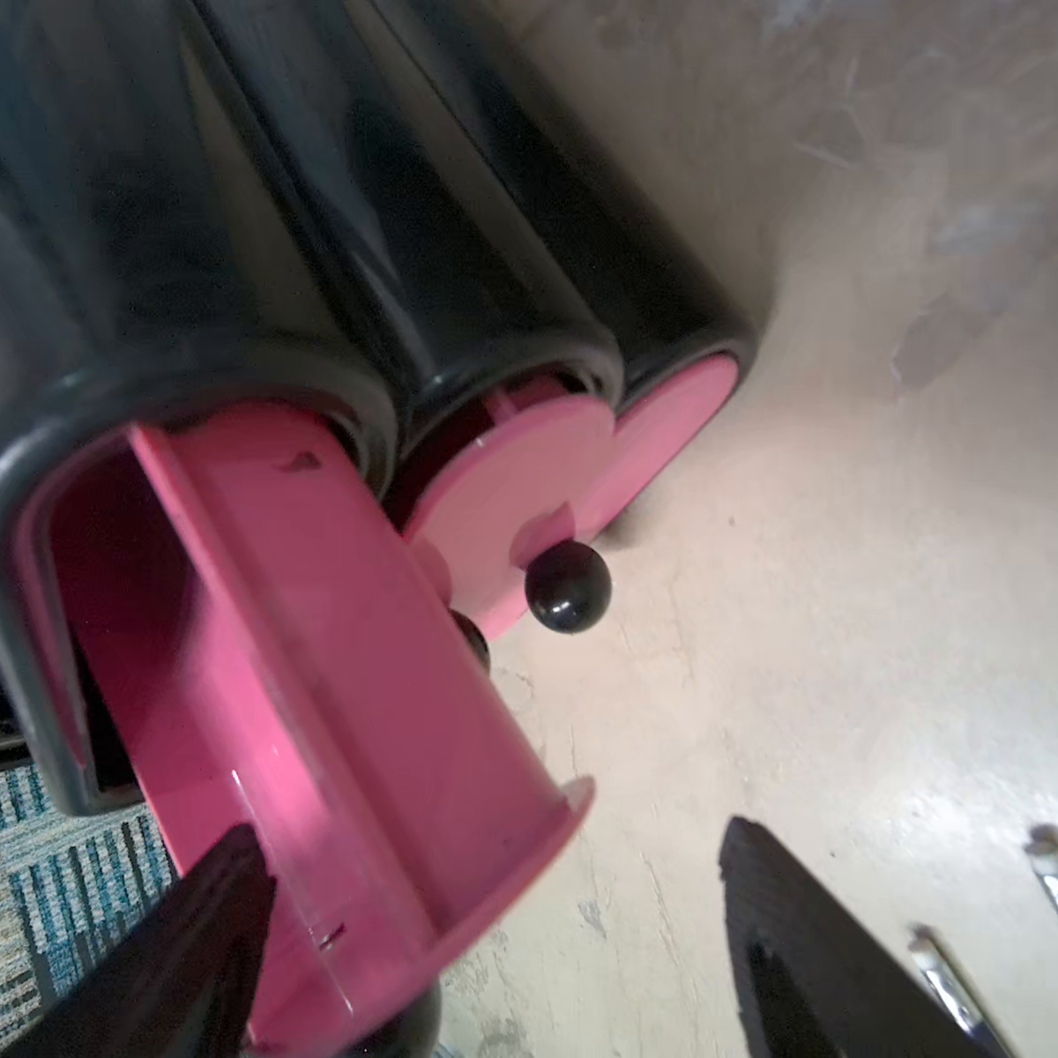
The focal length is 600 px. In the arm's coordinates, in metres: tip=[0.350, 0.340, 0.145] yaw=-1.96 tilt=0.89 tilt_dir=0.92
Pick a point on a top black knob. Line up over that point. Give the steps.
Top black knob: pixel (565, 575)
Spot straight below the gripper: (845, 632)
Gap right in the picture ≈ -0.072 m
Gap up in the picture ≈ 0.006 m
Picture right, in the arm's axes = (cos(yaw), sin(yaw)) = (cos(-1.96), sin(-1.96)) = (-0.379, -0.925)
Picture up, in the arm's axes = (-sin(yaw), cos(yaw)) = (0.925, -0.379)
Move = gap right × picture right + gap up × picture up = -0.072 × (-0.379, -0.925) + 0.006 × (0.925, -0.379) = (0.033, 0.064) m
New position = tip + move = (0.350, 0.340) + (0.033, 0.064) = (0.383, 0.404) m
Distance to move = √(0.033² + 0.064²) = 0.072 m
Lined up to begin with (within 0.02 m)? 0.072 ≥ 0.02, so no
